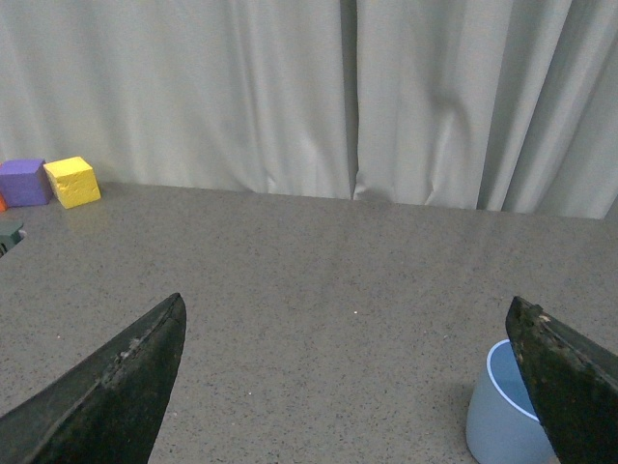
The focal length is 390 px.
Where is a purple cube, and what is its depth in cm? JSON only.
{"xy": [24, 183], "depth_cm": 61.9}
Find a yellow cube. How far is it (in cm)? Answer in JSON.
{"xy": [72, 183], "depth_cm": 62.8}
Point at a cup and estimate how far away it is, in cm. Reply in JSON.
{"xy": [502, 411], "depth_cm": 27.9}
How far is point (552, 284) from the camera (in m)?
0.541
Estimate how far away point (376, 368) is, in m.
0.399
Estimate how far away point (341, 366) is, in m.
0.399
